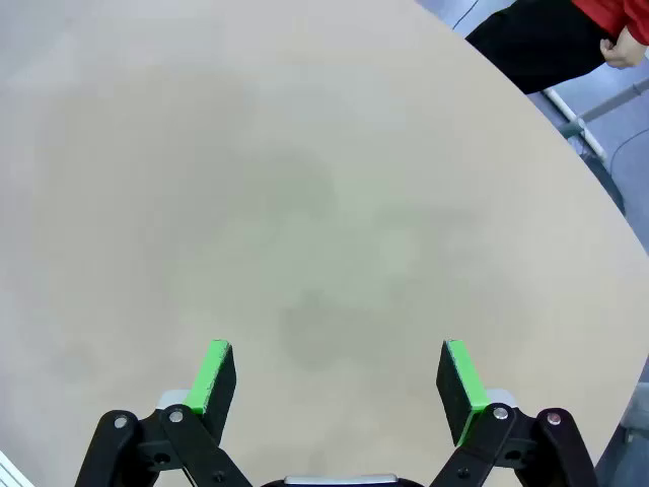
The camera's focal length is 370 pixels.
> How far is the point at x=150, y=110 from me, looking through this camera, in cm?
25.6 cm.
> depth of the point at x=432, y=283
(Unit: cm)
27.9 cm.
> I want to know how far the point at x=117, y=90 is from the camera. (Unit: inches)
9.9 in.
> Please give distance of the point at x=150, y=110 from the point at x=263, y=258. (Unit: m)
0.151 m.
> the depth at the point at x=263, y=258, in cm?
25.9 cm.
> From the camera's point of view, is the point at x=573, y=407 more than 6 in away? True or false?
True.
